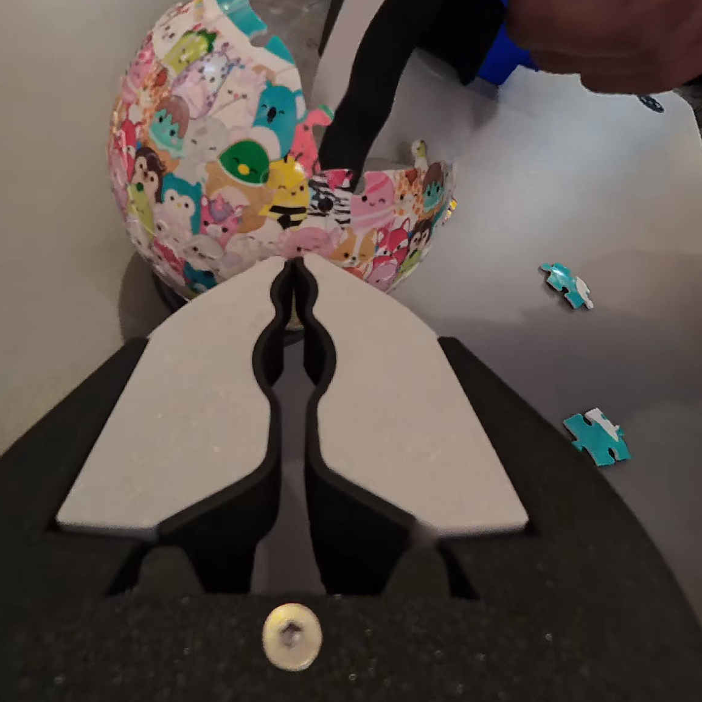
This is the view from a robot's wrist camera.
distance camera to the surface at (525, 371): 11.1 inches.
the surface at (674, 444) depth estimate: 11.7 inches.
range to the surface at (362, 424): 3.1 inches.
farther from lens, the surface at (149, 243) or the surface at (329, 569): The surface at (329, 569).
the surface at (445, 429) distance to camera: 3.1 inches.
dist the surface at (149, 243) to the surface at (674, 444): 11.6 inches.
estimated 3D distance, the surface at (329, 569) to the surface at (525, 371): 6.0 inches.
camera range to the surface at (519, 229): 13.7 inches.
